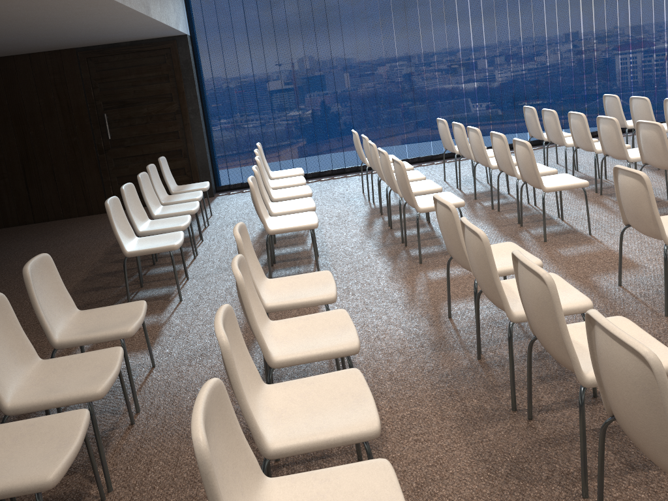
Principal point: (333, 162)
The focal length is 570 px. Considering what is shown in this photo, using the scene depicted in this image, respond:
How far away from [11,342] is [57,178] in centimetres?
623

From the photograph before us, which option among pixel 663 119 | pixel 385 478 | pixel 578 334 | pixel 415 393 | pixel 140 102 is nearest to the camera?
pixel 385 478

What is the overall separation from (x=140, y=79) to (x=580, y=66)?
694 cm

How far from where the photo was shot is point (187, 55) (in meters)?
8.41

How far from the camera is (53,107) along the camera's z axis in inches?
326

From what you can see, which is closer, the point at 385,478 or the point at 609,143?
the point at 385,478

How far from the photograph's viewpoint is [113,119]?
27.7ft

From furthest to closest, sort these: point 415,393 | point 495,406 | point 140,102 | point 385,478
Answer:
1. point 140,102
2. point 415,393
3. point 495,406
4. point 385,478

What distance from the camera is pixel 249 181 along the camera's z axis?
15.8 ft

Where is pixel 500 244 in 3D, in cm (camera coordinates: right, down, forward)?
(109, 54, 373)

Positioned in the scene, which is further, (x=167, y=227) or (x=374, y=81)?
(x=374, y=81)

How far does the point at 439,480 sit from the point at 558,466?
1.65 ft

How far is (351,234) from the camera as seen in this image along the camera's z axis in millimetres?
5973

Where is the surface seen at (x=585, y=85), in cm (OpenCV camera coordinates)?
(420, -128, 955)

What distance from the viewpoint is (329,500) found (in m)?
1.75

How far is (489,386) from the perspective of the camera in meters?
3.01

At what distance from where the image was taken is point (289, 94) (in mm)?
8882

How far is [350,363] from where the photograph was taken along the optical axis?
2646 millimetres

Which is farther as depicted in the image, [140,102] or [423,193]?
[140,102]

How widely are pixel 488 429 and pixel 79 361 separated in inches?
79.5

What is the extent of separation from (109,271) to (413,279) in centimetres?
314

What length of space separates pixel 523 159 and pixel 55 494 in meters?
4.16

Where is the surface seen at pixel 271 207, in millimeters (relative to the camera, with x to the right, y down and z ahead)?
(-615, 445, 5590)
